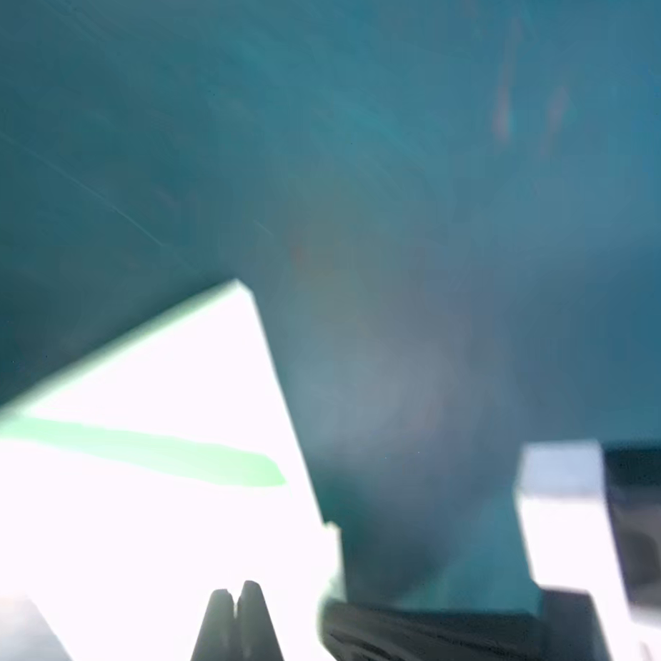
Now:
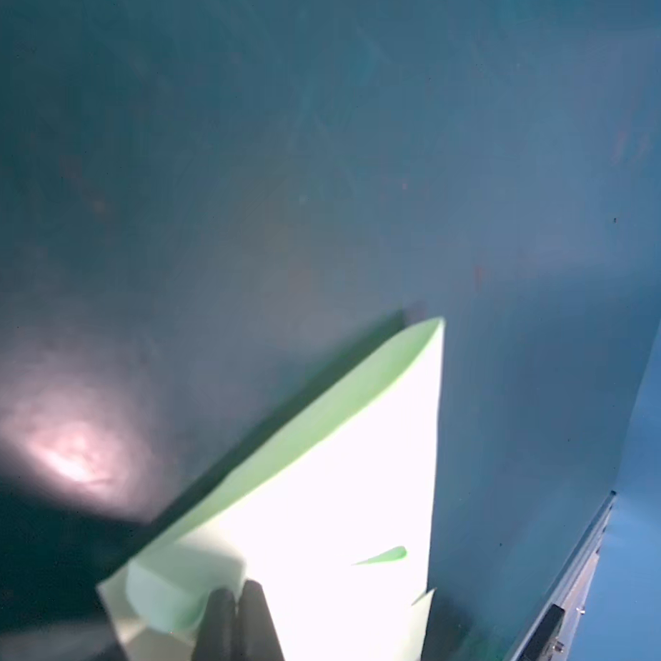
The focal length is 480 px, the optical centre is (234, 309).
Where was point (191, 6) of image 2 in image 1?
out of view
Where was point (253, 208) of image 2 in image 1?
out of view
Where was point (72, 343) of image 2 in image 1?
out of view
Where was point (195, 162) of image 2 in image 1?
out of view
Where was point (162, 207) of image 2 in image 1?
out of view
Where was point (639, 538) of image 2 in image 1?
out of view
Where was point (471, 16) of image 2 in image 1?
[191, 56]
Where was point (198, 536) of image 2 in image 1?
out of view
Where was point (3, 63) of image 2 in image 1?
out of view
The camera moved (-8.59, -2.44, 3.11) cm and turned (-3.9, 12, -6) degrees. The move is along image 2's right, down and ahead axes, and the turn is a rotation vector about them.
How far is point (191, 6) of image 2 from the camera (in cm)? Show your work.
Same point in image 1: out of view, so can't triangulate
Estimated depth: about 6.0 cm
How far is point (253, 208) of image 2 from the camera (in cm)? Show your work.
Same point in image 1: out of view, so can't triangulate
Estimated depth: about 7.5 cm
